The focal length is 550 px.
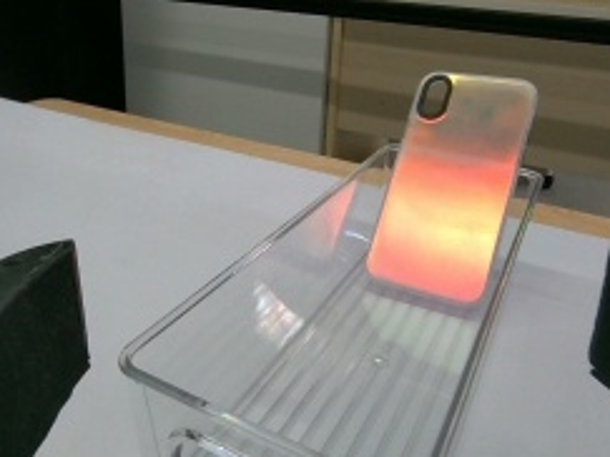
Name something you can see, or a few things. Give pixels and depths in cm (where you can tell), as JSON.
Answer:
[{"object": "iridescent phone case", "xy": [453, 189], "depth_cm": 33.3}, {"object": "clear plastic bin", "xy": [171, 360]}]

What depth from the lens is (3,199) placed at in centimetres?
42.4

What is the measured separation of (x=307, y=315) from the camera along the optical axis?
300 millimetres

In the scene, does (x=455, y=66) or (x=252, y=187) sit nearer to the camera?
(x=252, y=187)

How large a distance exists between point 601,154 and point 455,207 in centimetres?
121.6

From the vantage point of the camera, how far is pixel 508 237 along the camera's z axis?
1.077 feet

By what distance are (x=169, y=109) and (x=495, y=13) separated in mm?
1185

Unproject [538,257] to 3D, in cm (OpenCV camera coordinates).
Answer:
(16.3, 2.0, 38.6)

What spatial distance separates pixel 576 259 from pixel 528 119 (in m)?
0.116

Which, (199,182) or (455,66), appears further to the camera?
(455,66)

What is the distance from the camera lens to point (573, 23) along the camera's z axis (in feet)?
3.224

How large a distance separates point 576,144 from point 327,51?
27.66 inches

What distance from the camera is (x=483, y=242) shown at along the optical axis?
1.048 feet

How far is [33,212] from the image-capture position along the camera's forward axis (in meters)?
0.406

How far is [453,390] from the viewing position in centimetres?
26.0

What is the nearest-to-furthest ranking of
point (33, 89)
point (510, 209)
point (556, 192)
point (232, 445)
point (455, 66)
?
point (232, 445), point (510, 209), point (455, 66), point (33, 89), point (556, 192)

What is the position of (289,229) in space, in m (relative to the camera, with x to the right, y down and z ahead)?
(-0.007, 0.001, 0.252)

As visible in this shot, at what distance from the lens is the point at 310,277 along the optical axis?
0.289m
